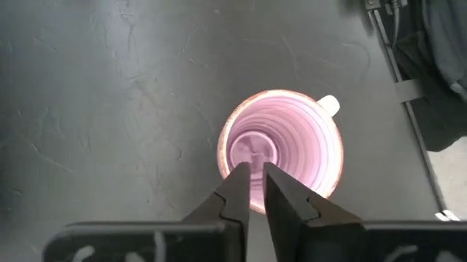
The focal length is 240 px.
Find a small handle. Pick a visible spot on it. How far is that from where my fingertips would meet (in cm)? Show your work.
Where the fingertips would meet: pixel (257, 174), depth ≈ 11.0 cm
Small handle: pixel (328, 102), depth ≈ 29.1 cm
Forward = object depth - fingertip depth = 29.1 - 11.0 = 18.1 cm
Right of the fingertips ≈ 10.6 cm
Down from the fingertips ≈ -5.8 cm
Distance = √(forward² + right² + down²) = √(18.1² + 10.6² + (-5.8)²) = 21.8 cm
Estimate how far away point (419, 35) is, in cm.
51.0
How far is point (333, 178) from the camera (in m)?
0.17
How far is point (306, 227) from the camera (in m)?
0.06
